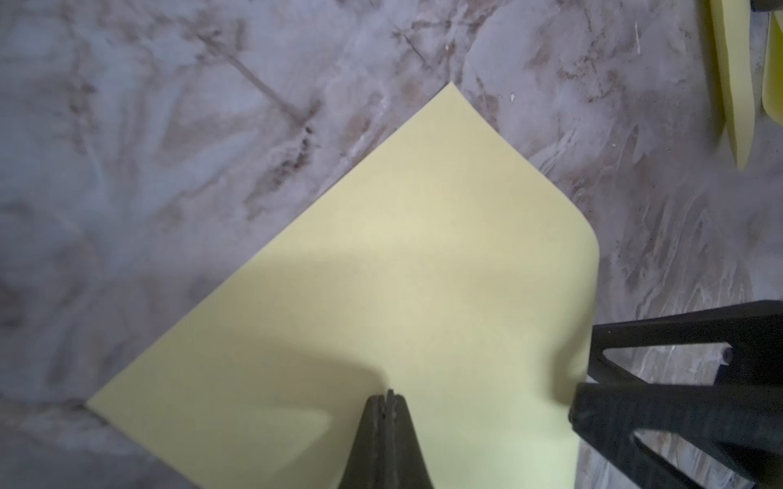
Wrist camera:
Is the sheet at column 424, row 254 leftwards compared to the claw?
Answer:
No
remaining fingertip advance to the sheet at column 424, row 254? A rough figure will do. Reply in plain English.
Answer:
Estimated 1 inch.
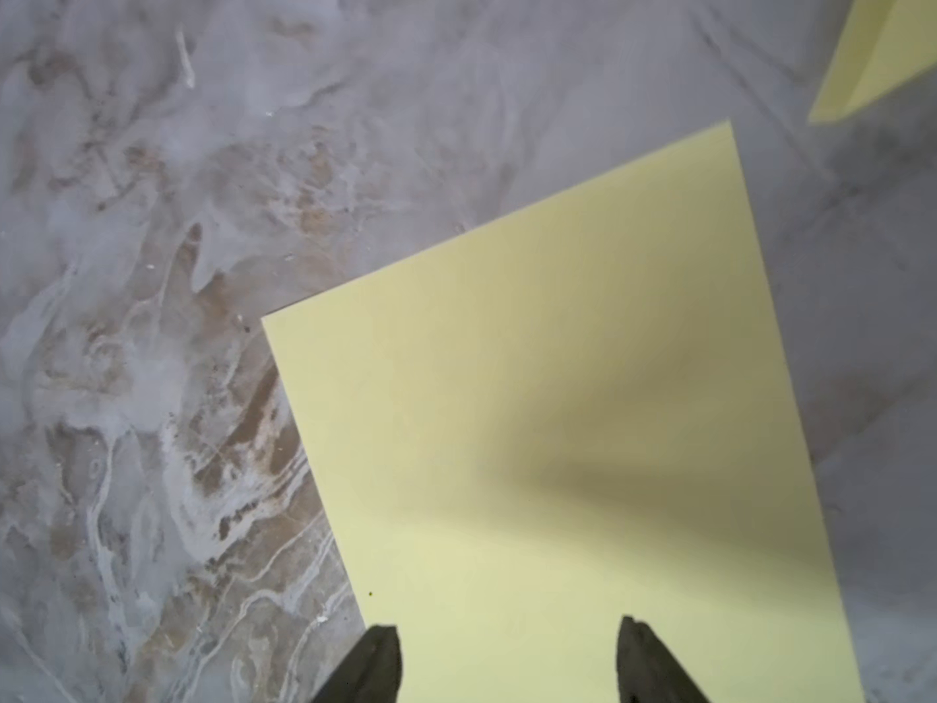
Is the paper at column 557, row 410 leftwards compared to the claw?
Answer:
No
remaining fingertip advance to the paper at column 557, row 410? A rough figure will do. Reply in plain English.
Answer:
Estimated 2 inches.
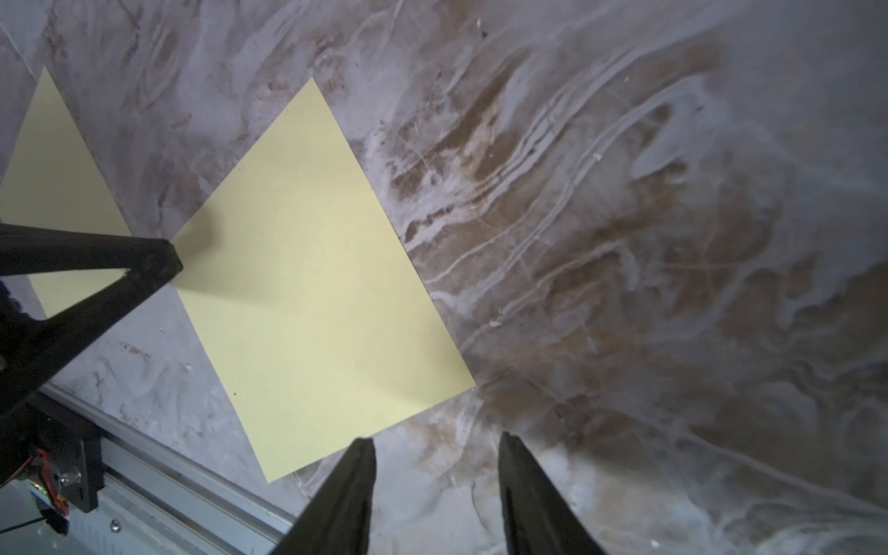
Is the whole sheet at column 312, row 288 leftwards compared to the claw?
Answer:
Yes
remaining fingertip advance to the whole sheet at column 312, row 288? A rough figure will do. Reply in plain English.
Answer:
Estimated 3 inches.
